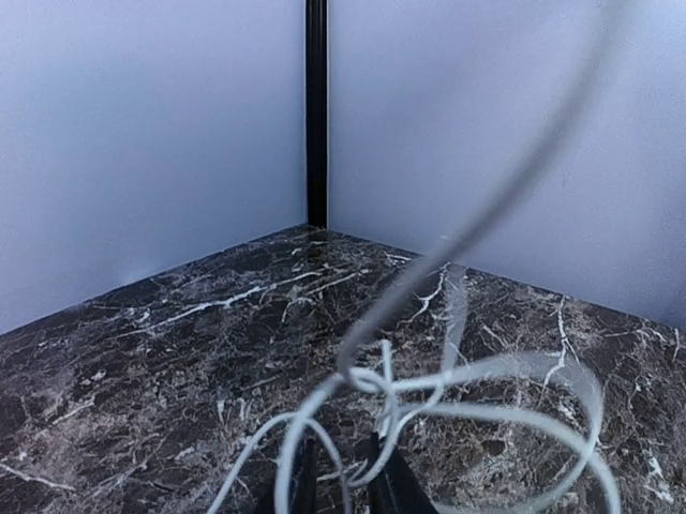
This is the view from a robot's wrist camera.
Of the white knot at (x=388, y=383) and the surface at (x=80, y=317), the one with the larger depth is the surface at (x=80, y=317).
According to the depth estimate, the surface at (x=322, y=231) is 649mm from the camera.
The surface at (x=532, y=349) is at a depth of 318mm.
